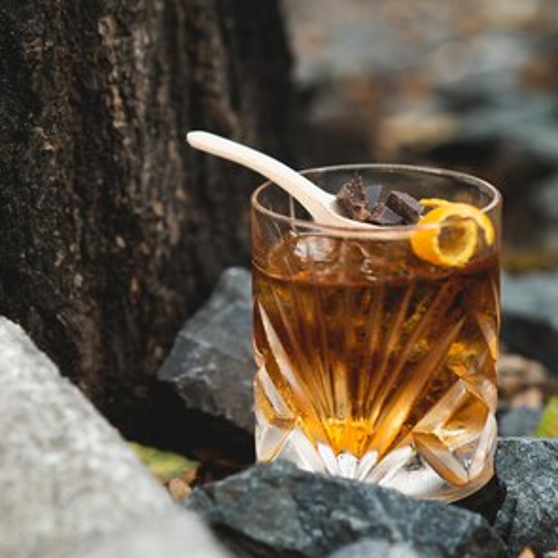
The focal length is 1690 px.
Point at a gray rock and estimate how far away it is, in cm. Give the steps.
Pixel: (335, 519)
Edges: (188, 504), (502, 545)
Apparent span = sqrt((502 - 188)^2 + (545 - 504)^2) = 317 px
Physical span: about 9.8 cm
Depth = focal length * physical span / apparent span = 1690 * 9.8 / 317 = 52.2 cm
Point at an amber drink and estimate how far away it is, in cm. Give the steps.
Pixel: (379, 335)
Edges: (371, 165), (386, 483)
Apparent span = sqrt((386 - 371)^2 + (483 - 165)^2) = 318 px
Physical span: about 10.6 cm
Depth = focal length * physical span / apparent span = 1690 * 10.6 / 318 = 56.3 cm
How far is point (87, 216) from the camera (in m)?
0.636
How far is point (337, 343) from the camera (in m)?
0.556
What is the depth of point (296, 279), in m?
0.556
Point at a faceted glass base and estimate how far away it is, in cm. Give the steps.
Pixel: (394, 468)
Edges: (258, 445), (492, 468)
Apparent span = sqrt((492 - 258)^2 + (468 - 445)^2) = 235 px
Physical span: about 8.0 cm
Depth = focal length * physical span / apparent span = 1690 * 8.0 / 235 = 57.5 cm
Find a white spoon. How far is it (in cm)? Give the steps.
Pixel: (279, 178)
Edges: (191, 131), (379, 229)
Apparent span = sqrt((379 - 191)^2 + (229 - 131)^2) = 212 px
Physical span: about 7.3 cm
Depth = focal length * physical span / apparent span = 1690 * 7.3 / 212 = 58.2 cm
